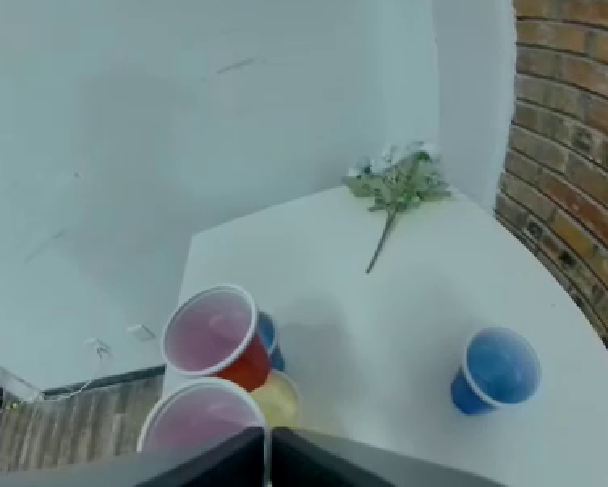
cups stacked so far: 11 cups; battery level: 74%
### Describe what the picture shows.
Several colored cups and a sprig of white artificial-looking flowers sit on a white table near a pale wall and a brick wall, with part of a dark gripper at the bottom edge.

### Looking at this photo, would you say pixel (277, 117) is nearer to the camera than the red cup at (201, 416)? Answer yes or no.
No

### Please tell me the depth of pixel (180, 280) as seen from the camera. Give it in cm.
Approx. 76.5 cm

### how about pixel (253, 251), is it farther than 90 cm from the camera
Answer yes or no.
No

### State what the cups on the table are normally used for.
Holding drinks

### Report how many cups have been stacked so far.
So far, 11 cups have been stacked.

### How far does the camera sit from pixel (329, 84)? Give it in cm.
Approx. 55.5 cm

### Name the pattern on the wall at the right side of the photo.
Rows of bricks

